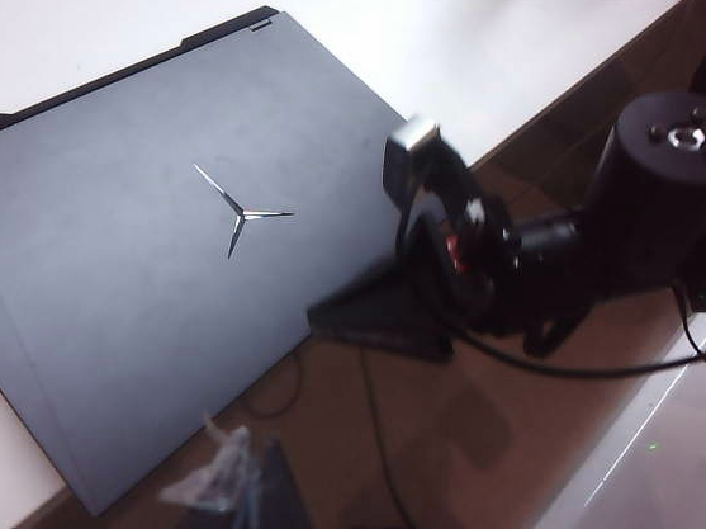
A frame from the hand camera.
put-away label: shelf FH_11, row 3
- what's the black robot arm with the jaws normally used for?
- it's used for gripping things and moving them around.
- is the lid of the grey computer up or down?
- the lid is down, so it's shut.
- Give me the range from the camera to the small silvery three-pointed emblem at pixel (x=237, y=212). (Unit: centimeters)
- Somewhere near 41.0 cm.
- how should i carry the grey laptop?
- keep it level and support it underneath
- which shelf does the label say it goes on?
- shelf FH_11
